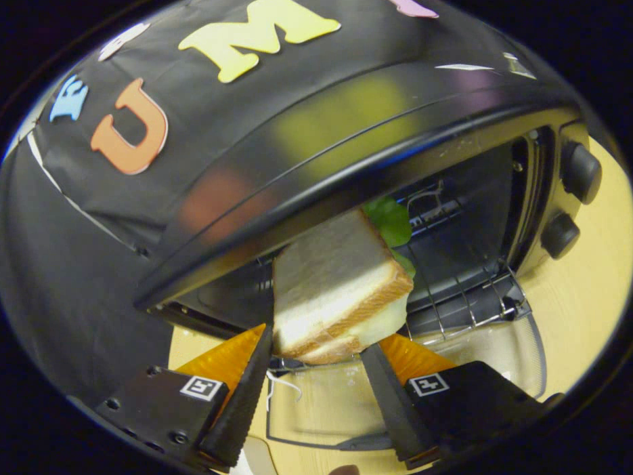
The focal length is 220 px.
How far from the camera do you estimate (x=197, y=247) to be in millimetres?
109

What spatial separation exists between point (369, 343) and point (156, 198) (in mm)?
826

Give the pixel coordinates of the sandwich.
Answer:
[336, 286]

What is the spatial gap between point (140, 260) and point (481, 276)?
1.108m

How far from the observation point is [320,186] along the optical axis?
7.9 centimetres

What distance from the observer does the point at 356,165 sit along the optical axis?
7.5 centimetres

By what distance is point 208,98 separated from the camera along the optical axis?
1.448 feet

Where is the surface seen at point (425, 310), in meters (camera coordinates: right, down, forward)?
(0.110, 0.083, 0.192)

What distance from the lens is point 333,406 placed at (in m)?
0.167

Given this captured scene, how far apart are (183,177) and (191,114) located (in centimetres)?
24.0

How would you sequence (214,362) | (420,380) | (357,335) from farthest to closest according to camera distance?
(357,335) → (214,362) → (420,380)

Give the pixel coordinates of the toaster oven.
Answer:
(350, 151)

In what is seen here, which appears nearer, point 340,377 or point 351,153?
point 351,153

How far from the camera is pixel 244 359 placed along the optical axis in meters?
0.098

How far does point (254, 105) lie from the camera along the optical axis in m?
0.475

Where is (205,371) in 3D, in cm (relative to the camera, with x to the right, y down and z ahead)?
(-5.4, 7.4, 7.8)

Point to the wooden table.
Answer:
(587, 280)

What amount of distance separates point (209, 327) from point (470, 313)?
24.1cm

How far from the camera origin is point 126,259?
68.9 cm

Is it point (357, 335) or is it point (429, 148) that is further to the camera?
point (357, 335)
